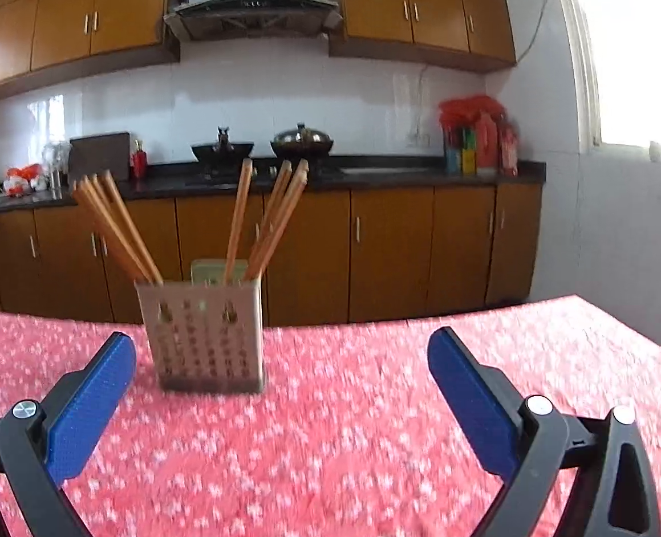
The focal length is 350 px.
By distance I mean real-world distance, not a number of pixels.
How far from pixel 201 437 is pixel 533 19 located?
7.707ft

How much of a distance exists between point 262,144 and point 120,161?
84.8 cm

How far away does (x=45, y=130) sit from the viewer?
1566 mm

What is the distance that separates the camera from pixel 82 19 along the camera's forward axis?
1.127 m

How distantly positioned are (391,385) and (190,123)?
1880 millimetres

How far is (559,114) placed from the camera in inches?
58.70

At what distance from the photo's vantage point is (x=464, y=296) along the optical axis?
182.7 centimetres

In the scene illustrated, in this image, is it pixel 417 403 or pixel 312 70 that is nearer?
pixel 417 403

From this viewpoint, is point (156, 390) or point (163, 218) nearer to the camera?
point (156, 390)

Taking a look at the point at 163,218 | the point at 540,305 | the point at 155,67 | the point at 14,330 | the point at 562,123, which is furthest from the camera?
the point at 155,67

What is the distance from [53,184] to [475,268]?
8.128ft

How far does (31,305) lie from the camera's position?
135.5 centimetres

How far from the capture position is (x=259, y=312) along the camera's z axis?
36.2cm

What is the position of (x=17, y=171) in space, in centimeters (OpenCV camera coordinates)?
(-192.7, -55.7, 148.6)

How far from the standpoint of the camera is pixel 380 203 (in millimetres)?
1564

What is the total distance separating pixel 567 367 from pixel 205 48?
7.076ft

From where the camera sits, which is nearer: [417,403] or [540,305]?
[417,403]

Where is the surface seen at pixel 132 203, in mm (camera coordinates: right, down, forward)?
(-847, -270, 1328)

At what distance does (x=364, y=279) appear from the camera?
1667 mm

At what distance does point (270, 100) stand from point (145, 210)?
0.978 metres

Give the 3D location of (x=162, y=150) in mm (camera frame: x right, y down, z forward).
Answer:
(-959, -672, 1787)

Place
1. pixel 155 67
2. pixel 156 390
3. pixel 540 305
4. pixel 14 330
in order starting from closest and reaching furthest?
pixel 156 390
pixel 14 330
pixel 540 305
pixel 155 67

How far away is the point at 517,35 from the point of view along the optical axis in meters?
1.593
